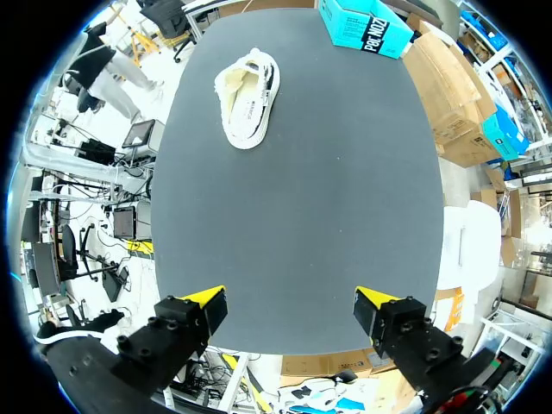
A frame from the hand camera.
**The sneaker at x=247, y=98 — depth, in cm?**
30.0 cm, roughly.

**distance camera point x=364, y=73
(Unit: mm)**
Somewhere near 330 mm.

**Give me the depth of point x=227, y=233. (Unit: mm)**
About 333 mm from the camera.

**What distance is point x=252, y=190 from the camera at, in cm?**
About 33.2 cm.

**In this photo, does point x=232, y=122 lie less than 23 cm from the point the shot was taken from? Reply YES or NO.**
NO

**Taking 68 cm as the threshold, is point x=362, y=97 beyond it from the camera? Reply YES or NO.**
NO

